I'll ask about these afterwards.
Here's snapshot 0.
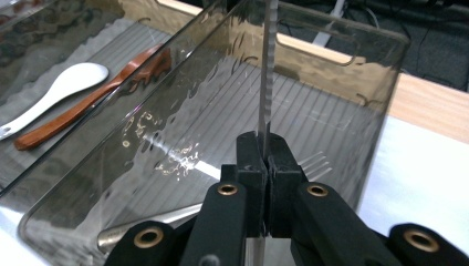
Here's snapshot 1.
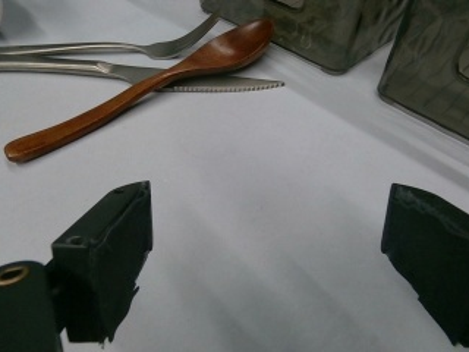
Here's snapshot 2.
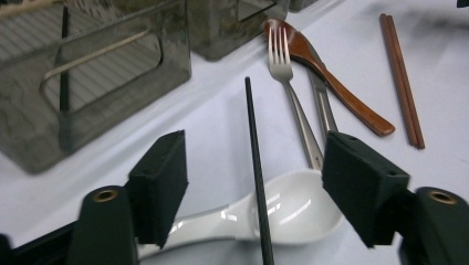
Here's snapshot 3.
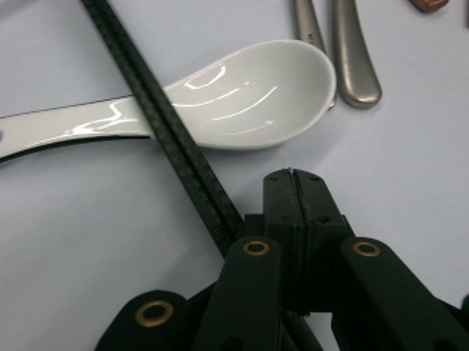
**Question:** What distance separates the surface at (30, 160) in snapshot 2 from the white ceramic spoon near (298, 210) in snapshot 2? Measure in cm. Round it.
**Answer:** 17

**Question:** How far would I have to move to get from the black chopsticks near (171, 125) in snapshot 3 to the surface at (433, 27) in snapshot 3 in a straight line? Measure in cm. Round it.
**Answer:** 14

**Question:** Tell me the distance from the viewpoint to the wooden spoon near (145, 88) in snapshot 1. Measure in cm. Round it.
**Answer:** 19

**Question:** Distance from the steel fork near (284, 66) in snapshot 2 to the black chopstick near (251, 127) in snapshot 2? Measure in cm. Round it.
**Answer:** 10

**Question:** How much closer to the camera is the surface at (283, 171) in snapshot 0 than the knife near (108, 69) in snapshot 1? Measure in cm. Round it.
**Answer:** 14

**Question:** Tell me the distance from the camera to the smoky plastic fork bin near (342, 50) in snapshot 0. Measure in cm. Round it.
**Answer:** 24

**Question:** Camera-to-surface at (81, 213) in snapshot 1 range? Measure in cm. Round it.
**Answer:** 15

